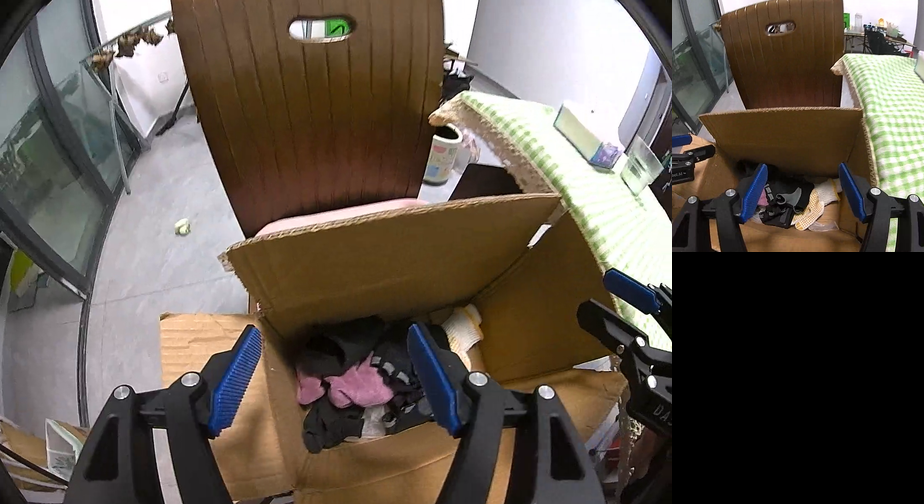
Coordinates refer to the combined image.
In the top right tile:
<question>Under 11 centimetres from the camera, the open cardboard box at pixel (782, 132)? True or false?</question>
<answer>False</answer>
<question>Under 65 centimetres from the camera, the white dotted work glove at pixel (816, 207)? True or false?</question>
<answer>True</answer>
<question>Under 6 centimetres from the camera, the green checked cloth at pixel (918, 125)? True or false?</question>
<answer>False</answer>
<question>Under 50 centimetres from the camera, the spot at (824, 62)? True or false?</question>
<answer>True</answer>
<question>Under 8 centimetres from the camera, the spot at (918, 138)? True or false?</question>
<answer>False</answer>
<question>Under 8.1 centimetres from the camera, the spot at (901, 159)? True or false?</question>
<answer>False</answer>
